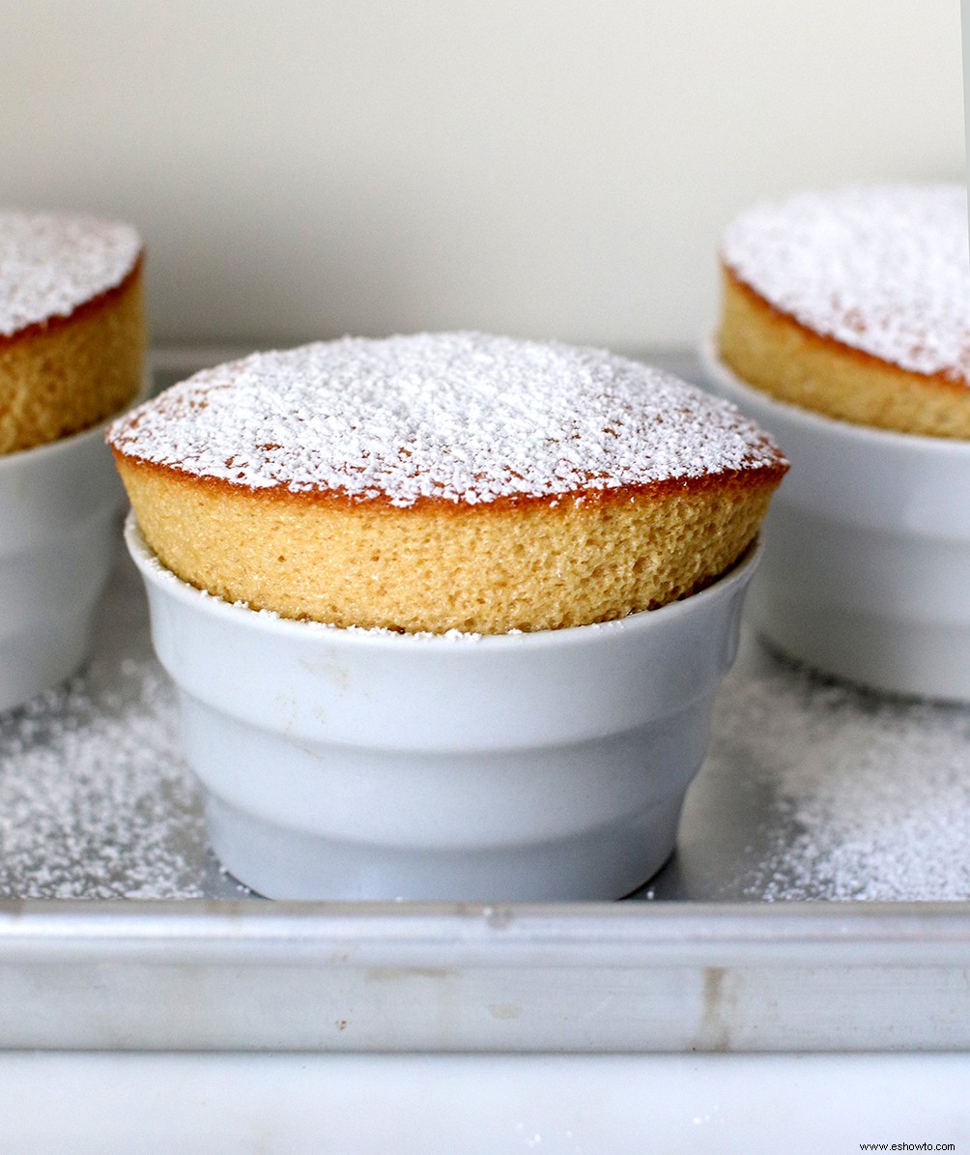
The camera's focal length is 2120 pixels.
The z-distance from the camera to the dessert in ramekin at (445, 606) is 29.7 cm.
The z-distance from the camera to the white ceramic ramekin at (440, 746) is 30.2 cm.
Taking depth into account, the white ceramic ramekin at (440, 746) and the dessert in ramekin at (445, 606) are 2.1 cm apart.
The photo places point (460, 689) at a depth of 29.8 cm.
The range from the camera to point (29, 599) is 37.6 cm.
